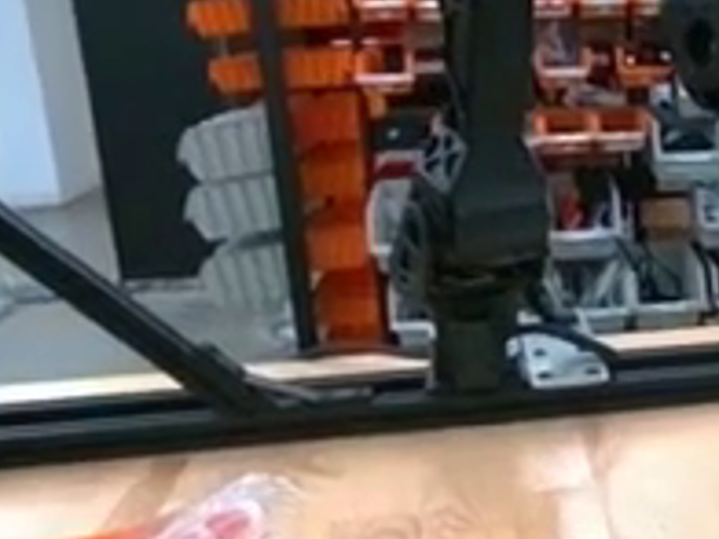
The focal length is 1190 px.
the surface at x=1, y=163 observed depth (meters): 5.12
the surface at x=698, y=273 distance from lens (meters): 2.50
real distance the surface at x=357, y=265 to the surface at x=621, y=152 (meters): 0.68
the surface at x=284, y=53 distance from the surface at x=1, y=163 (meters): 2.64
